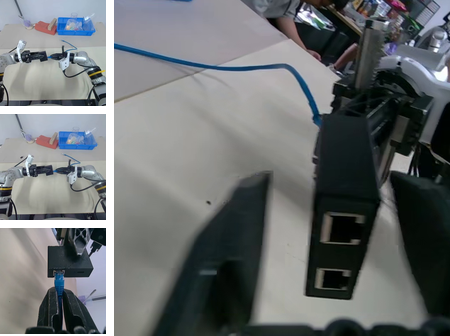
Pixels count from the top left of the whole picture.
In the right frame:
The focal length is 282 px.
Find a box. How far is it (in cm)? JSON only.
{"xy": [344, 201], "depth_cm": 7.9}
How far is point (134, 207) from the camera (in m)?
0.191
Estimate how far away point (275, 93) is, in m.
0.429
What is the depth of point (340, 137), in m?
0.099
